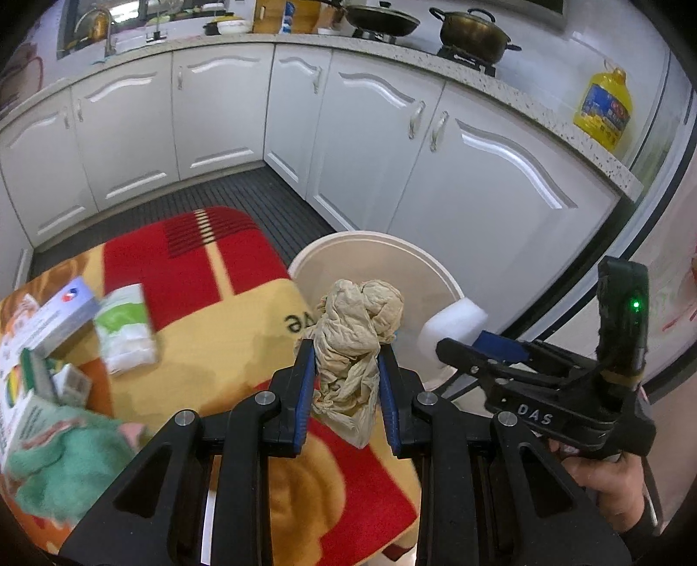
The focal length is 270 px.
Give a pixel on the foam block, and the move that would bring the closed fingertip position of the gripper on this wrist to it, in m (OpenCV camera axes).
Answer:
(453, 325), offset (0.083, -0.004, 0.062)

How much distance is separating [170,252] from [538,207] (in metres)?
0.610

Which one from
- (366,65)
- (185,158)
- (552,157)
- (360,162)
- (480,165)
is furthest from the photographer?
(185,158)

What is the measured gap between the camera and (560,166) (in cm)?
34.2

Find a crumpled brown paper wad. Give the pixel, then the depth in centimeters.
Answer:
(357,330), 10.9 centimeters

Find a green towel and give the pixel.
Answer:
[65, 461]

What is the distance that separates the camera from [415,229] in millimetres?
712

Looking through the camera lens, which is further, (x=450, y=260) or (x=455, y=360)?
(x=450, y=260)

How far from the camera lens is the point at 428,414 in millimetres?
69

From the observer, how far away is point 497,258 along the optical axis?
54.3cm

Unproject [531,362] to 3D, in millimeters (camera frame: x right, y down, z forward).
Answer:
(155, 64, 177)

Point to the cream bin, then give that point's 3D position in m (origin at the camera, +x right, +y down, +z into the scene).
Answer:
(384, 248), at (0.064, -0.061, 0.440)

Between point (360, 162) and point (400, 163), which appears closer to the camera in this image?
point (400, 163)

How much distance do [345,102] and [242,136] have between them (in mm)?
672

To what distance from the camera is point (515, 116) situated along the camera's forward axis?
36.8 cm

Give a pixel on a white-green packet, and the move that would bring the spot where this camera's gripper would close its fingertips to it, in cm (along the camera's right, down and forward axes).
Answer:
[124, 327], offset (-17.4, -0.2, 2.7)

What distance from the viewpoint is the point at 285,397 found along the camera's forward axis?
3.12 inches

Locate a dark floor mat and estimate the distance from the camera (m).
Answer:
(244, 196), 1.144 m

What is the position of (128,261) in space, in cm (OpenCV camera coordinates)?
(-23.2, -2.6, 21.9)

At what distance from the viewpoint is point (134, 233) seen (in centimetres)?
24.4

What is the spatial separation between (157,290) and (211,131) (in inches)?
45.00

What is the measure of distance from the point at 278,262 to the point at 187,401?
159mm

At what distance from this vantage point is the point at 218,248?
0.255 m
